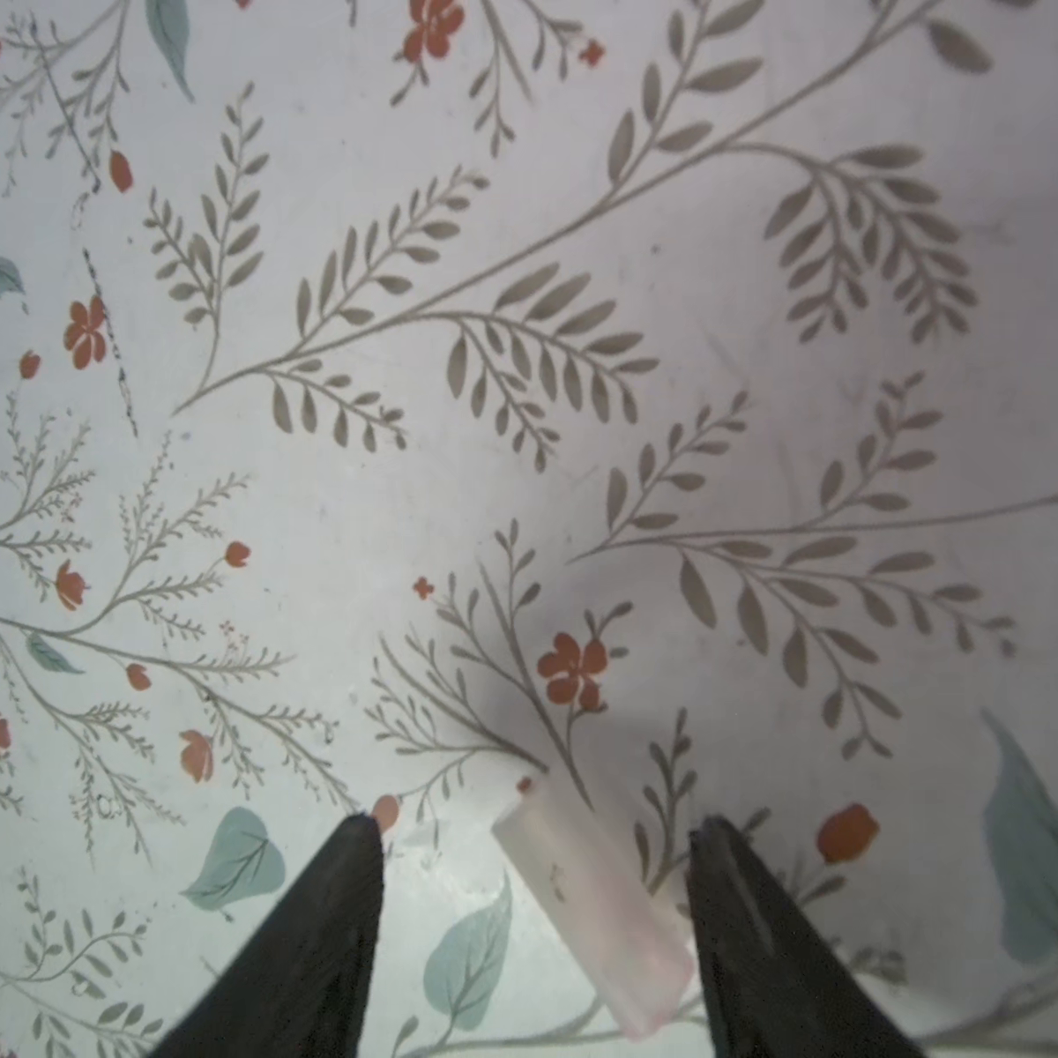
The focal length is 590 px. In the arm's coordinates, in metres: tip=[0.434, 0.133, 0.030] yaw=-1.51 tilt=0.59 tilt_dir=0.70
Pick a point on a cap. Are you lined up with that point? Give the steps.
Cap: pixel (590, 905)
Where the gripper would land: (558, 810)
Offset right in the picture ≈ 0.005 m
Offset up in the picture ≈ -0.015 m
Picture right, in the arm's axes = (cos(yaw), sin(yaw)) = (cos(-1.51), sin(-1.51)) = (0.061, -0.998)
Picture up, in the arm's axes = (-sin(yaw), cos(yaw)) = (0.998, 0.061)
Move = offset right · picture right + offset up · picture up = 0.005 · (0.061, -0.998) + (-0.015) · (0.998, 0.061) = (-0.015, -0.006) m
New position = tip + move = (0.434, 0.133) + (-0.015, -0.006) = (0.419, 0.127) m
Distance to move = √((-0.015)² + (-0.006)²) = 0.016 m
Lined up (within 0.02 m)? 0.016 < 0.02, so yes
